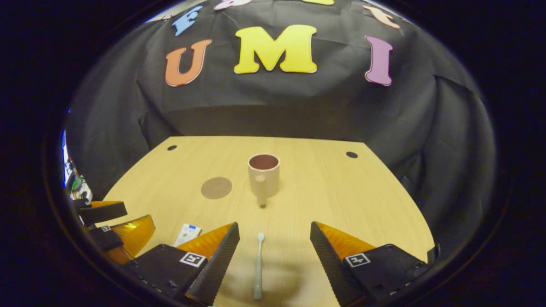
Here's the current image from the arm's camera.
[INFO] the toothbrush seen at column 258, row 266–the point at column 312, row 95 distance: 66.9 cm
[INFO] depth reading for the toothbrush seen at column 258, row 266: 19.0 cm
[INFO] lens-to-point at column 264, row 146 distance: 63.1 cm
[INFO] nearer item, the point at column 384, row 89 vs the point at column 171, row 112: The point at column 384, row 89
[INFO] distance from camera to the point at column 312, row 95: 56.1 cm
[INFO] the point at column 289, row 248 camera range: 23.3 cm
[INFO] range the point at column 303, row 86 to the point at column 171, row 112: 70.6 cm
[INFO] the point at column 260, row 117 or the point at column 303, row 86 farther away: The point at column 260, row 117
